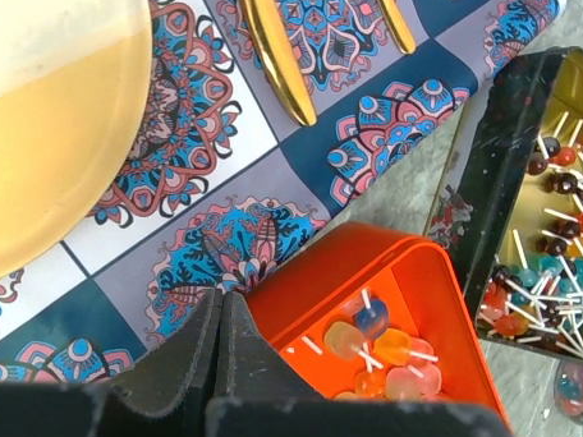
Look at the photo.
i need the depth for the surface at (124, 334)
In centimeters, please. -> Somewhere near 23.2 centimeters.
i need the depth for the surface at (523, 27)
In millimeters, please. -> 307 millimeters.
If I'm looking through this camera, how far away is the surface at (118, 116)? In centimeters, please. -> Depth: 21.3 centimeters.
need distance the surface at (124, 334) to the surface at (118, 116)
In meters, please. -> Straight line: 0.101 meters.
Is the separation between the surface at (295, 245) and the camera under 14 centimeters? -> nope
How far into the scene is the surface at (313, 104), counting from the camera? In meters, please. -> I'd say 0.270 meters.
